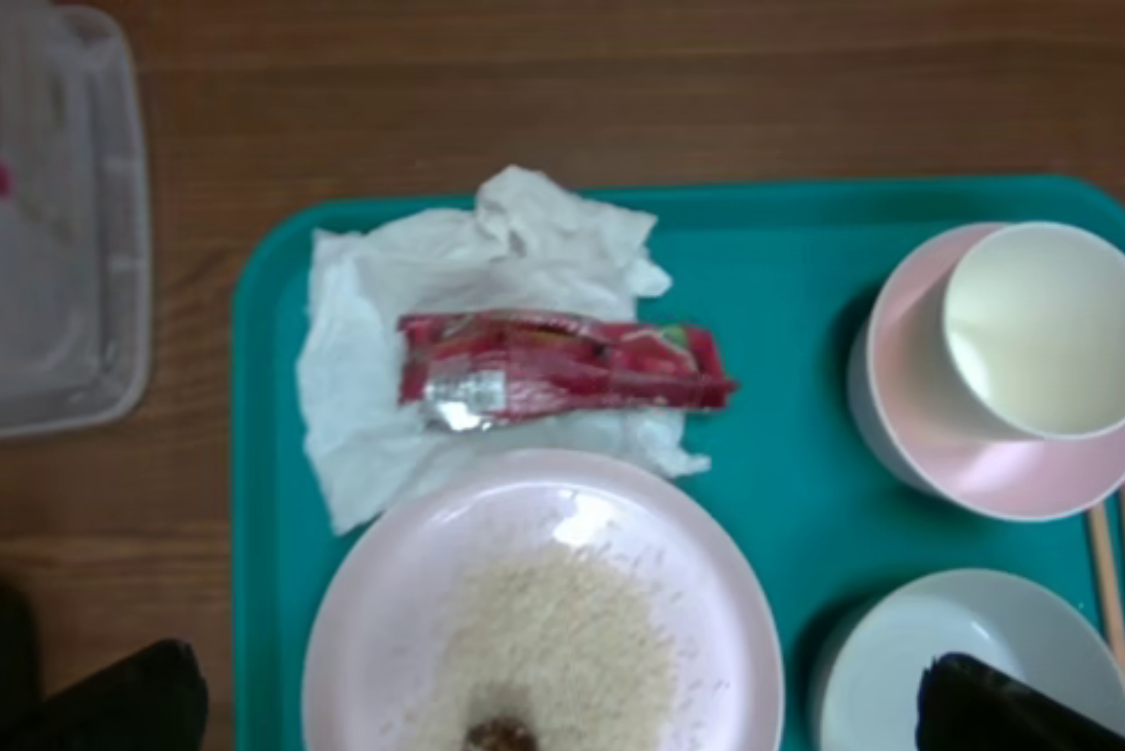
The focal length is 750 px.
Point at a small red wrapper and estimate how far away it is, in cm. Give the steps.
Location: (504, 366)
Edges: (403, 374), (719, 356)
Size in pixels = √((719 − 403)² + (374 − 356)²) = 317 px
Actual size ≈ 12.8 cm
Depth = focal length × actual size / size in pixels = 750 × 12.8 / 317 = 30.3 cm
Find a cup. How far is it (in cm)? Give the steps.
Location: (1038, 324)
Edges: (1038, 222), (1038, 437)
Size in pixels = 437 − 222 = 215 px
Actual size ≈ 7.5 cm
Depth = focal length × actual size / size in pixels = 750 × 7.5 / 215 = 26.2 cm
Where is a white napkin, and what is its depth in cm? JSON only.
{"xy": [546, 250], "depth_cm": 30.8}
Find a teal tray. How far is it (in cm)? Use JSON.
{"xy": [777, 253], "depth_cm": 34.5}
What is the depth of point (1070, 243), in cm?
25.6
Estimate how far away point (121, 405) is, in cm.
31.2
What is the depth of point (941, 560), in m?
0.33
